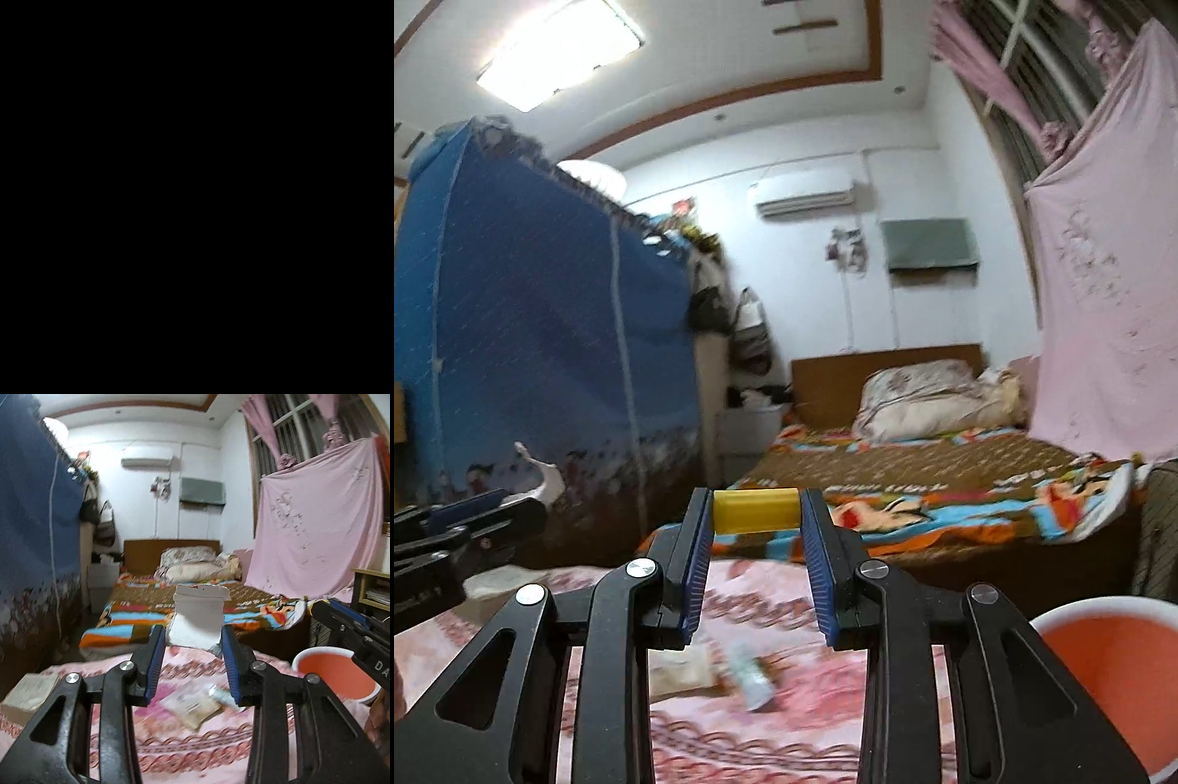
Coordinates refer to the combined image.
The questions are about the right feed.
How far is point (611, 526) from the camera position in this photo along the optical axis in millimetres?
1119

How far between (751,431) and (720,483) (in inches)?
15.27

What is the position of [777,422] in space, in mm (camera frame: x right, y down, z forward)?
(-50, 189, 2305)

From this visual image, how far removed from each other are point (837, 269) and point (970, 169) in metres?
1.30

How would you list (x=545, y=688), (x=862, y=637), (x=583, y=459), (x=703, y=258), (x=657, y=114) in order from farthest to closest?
(x=657, y=114) > (x=703, y=258) > (x=583, y=459) > (x=862, y=637) > (x=545, y=688)

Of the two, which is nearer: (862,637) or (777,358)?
(862,637)

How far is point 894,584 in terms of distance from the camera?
71 millimetres

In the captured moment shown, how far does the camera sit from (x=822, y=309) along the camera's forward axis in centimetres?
270.1

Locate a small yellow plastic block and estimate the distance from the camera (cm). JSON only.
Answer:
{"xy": [755, 509], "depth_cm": 11.4}

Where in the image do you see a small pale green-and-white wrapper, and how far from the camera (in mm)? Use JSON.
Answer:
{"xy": [752, 675], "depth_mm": 207}

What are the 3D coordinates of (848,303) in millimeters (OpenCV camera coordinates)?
(470, -649, 2665)

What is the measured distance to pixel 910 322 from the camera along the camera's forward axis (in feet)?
8.47

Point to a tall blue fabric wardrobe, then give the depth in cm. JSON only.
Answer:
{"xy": [537, 338], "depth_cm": 89.5}

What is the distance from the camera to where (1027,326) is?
1.75 meters

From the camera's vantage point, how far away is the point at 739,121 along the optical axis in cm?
266.3

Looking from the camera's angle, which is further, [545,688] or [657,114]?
[657,114]

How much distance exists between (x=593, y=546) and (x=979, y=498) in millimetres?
1169

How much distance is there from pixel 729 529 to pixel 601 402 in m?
1.22

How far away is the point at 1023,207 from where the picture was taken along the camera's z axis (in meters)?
1.51

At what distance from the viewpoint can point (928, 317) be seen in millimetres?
2553

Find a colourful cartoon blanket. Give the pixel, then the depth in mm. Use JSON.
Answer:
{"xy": [935, 495], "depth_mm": 987}
